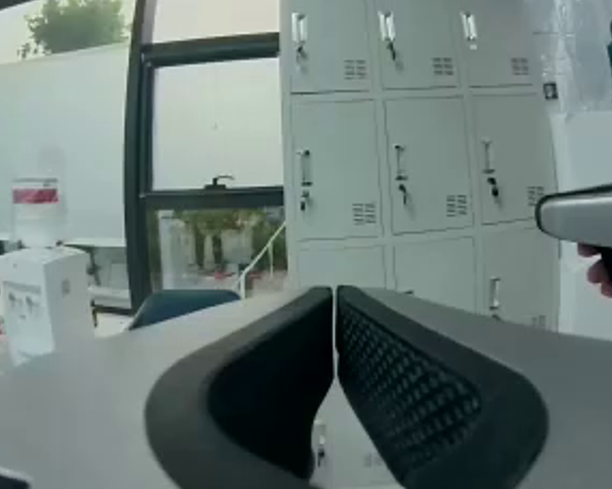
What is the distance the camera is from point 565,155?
89.8cm

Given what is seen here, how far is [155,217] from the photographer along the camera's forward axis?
1903 millimetres

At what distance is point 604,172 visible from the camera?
85.6cm

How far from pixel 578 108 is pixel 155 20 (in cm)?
235.1

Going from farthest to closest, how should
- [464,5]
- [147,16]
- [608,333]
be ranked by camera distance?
[147,16], [608,333], [464,5]

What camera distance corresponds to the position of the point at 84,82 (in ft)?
5.64

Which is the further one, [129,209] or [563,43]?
[129,209]

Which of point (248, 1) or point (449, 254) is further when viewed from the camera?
point (248, 1)

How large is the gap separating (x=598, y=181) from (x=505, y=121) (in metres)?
0.40

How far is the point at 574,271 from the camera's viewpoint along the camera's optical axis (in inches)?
37.64

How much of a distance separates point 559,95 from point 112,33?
249.5 cm

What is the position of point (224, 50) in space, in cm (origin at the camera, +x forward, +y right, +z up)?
(158.2, -48.8, 105.8)

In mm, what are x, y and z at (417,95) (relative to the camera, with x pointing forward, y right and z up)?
(925, 362, 463)

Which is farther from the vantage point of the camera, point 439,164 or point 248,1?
point 248,1

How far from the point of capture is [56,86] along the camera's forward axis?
1735mm

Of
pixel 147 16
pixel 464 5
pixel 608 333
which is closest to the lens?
pixel 464 5

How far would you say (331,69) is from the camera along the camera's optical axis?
92.1 cm

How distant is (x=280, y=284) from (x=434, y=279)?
3.592 ft

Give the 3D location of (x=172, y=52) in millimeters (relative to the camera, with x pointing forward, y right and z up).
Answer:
(1598, -810, 1058)

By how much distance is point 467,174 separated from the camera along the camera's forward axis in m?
0.97

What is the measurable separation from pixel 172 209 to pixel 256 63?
962mm

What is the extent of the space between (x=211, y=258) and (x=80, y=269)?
71.4cm

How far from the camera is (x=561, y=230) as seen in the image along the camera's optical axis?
0.18m
